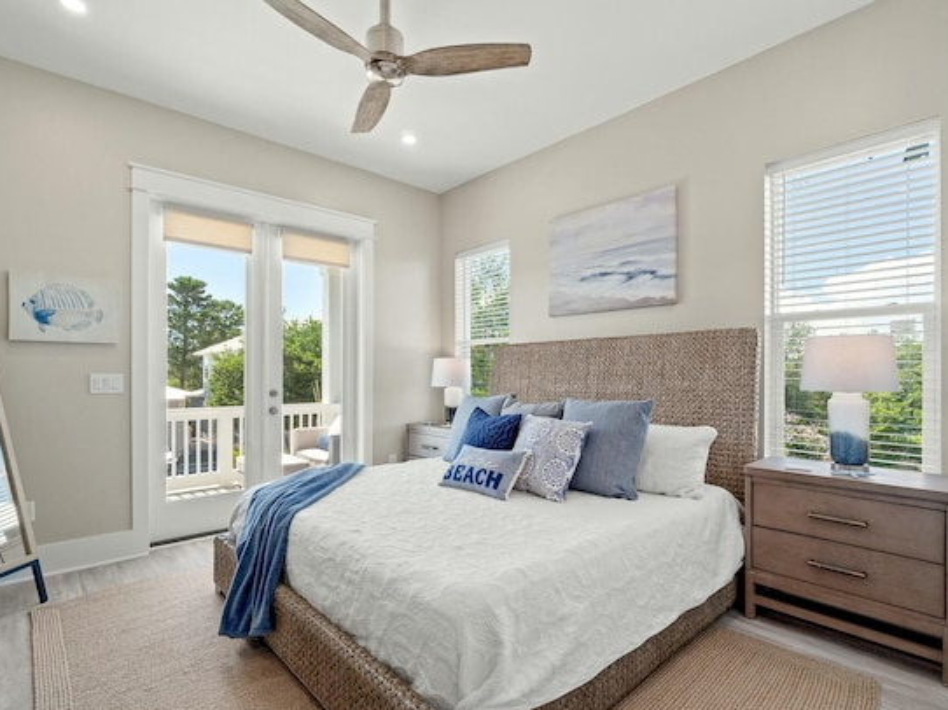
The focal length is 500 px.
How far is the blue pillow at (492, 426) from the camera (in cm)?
279.5
